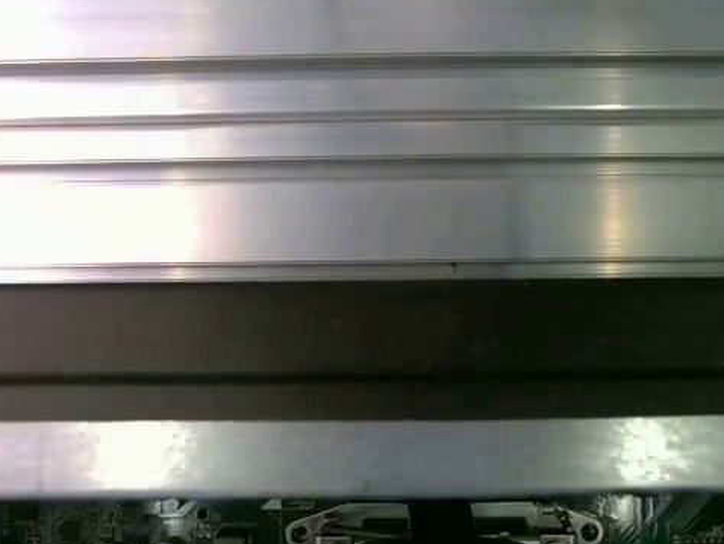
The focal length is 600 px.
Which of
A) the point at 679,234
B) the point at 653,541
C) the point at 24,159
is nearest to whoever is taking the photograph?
the point at 653,541

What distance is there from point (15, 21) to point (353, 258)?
0.528ft

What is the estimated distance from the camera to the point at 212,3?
23.5cm

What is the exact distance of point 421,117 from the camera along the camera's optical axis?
0.737 ft

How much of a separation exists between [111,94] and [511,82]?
153mm

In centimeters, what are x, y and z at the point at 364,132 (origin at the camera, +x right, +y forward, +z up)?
(0.1, 22.7, 5.3)

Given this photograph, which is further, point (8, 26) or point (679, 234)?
point (8, 26)

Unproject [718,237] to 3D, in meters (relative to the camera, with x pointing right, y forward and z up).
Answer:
(0.132, 0.212, 0.013)

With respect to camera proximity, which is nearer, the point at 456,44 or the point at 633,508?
the point at 633,508

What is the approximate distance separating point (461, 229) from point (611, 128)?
0.07 metres

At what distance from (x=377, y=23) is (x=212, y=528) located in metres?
0.19

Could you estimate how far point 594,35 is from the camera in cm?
22.3

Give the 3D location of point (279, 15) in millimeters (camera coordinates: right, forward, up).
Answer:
(-32, 232, 99)

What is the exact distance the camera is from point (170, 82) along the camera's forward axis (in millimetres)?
233

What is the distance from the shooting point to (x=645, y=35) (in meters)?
0.22

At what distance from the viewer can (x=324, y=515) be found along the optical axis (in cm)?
19.5

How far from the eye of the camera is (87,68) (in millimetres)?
236

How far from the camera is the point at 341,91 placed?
229mm

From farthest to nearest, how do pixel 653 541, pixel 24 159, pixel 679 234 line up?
pixel 24 159 → pixel 679 234 → pixel 653 541

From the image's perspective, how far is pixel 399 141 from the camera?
225 millimetres

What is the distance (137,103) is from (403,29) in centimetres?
10.6

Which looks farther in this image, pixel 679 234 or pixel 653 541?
pixel 679 234

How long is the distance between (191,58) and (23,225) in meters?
0.09
